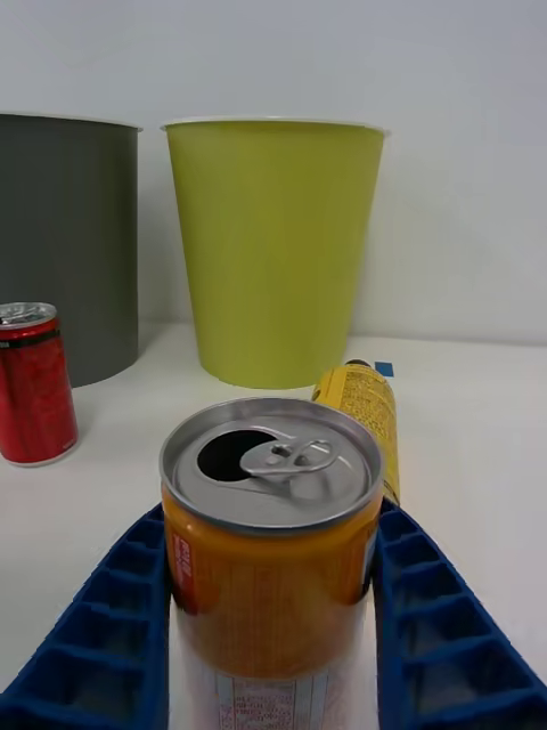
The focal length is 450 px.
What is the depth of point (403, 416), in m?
0.39
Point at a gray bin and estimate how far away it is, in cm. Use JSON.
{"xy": [68, 209], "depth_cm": 35.5}
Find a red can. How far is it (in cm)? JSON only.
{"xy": [37, 408], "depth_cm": 29.6}
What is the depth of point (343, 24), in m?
0.44
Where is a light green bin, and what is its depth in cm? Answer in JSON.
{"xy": [272, 240], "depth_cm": 36.4}
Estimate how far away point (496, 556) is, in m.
0.25
